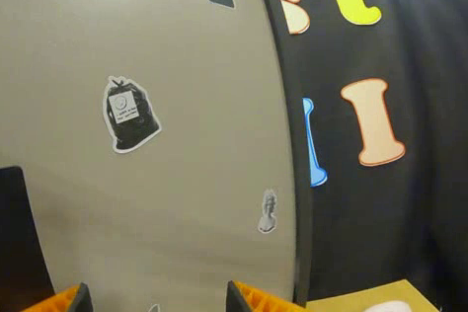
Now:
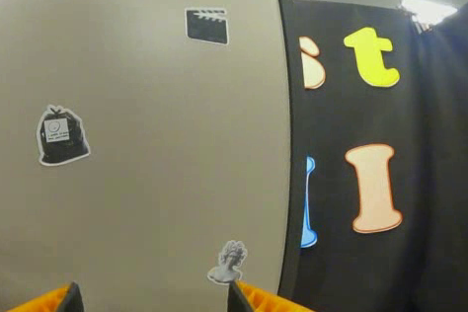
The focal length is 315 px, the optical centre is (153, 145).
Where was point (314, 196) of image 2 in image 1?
[317, 135]
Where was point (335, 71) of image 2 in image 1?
[318, 14]
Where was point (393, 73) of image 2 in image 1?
[374, 11]
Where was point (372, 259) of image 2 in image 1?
[384, 187]
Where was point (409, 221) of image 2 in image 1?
[412, 151]
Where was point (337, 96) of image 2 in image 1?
[323, 37]
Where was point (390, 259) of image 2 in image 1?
[401, 186]
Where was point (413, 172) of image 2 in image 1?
[408, 103]
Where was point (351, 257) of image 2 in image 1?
[363, 187]
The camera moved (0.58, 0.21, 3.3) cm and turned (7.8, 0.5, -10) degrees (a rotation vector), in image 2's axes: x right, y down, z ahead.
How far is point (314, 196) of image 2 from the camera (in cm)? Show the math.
Match in image 1: (317, 135)
Lens distortion: too large to triangulate
Depth by eye ≈ 82.6 cm
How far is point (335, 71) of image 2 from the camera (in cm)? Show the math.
Match in image 1: (318, 14)
Lens distortion: too large to triangulate
Depth by eye ≈ 95.5 cm
